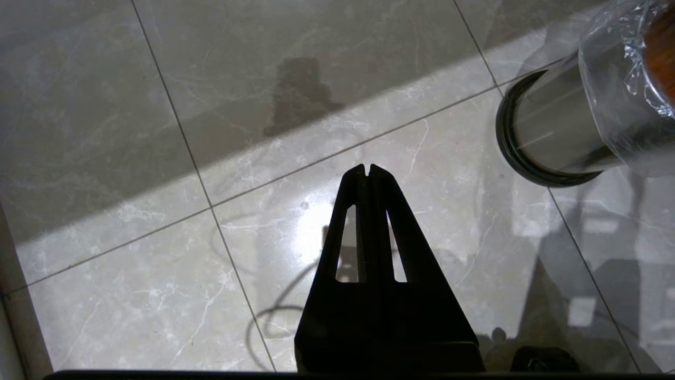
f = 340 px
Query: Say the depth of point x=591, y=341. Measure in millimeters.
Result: About 624 mm
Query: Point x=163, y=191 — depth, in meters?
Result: About 0.661 m
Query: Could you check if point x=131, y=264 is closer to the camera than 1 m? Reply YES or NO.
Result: YES
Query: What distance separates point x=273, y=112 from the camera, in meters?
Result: About 0.681 m
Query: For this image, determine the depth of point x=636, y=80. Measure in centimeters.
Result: About 36.3 cm
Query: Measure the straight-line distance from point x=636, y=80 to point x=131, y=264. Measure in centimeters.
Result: About 80.2 cm
